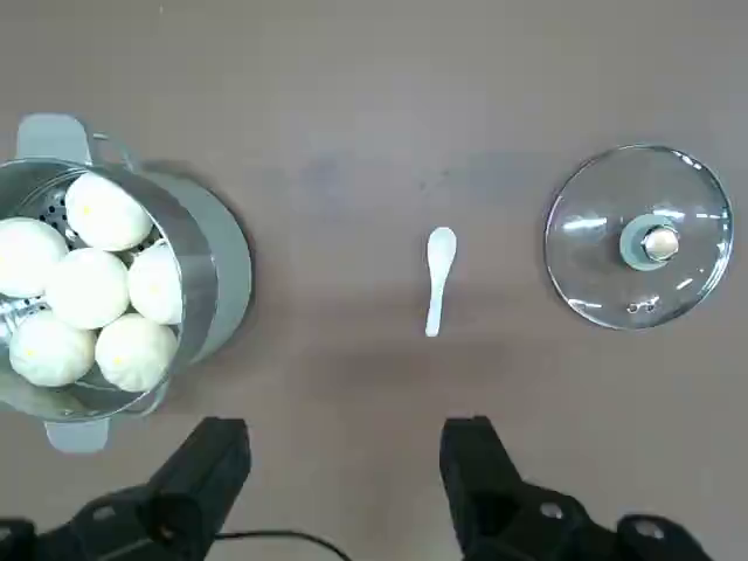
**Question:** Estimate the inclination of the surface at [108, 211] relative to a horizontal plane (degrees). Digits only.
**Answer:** 15

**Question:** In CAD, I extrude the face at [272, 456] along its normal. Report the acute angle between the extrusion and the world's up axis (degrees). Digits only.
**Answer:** 0

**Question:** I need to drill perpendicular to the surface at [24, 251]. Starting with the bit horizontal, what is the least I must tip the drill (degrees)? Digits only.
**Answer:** 56

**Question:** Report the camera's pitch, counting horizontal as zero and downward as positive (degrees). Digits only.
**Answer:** 81

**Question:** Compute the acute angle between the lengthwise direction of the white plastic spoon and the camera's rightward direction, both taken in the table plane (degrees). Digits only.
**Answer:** 80

